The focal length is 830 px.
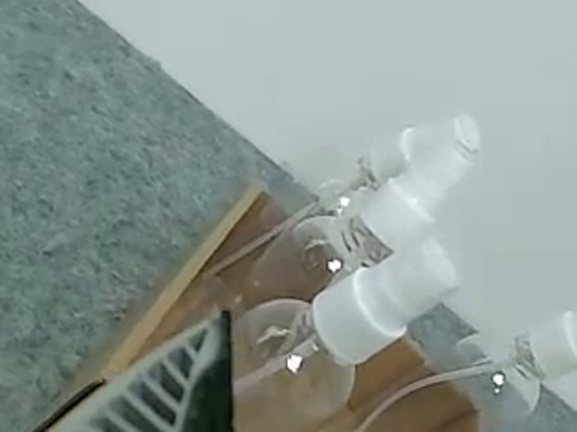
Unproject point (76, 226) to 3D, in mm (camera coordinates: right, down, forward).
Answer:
(-103, 5, 410)

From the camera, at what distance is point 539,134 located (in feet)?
1.861

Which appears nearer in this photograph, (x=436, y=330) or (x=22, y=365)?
(x=22, y=365)

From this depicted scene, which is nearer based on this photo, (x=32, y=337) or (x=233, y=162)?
(x=32, y=337)

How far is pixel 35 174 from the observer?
0.412 metres

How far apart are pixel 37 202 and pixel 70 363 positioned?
0.285 ft

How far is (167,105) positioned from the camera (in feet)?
1.719

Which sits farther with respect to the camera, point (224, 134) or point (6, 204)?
point (224, 134)

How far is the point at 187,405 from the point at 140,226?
0.339 metres

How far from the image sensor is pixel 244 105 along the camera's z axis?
23.10 inches

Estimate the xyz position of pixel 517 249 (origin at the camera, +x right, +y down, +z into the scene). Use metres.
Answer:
(0.174, 0.026, 0.618)

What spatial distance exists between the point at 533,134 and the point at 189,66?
0.797 feet

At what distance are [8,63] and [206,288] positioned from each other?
169 mm

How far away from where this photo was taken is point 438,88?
561mm

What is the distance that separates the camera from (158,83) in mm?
534

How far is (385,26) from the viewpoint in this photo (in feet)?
1.788

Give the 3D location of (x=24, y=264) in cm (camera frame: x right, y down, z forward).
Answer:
(-11.6, 2.2, 37.3)

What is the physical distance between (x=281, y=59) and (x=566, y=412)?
356 millimetres

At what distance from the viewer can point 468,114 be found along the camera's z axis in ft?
1.863

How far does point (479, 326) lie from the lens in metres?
0.661

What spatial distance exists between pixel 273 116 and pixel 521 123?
0.173 m
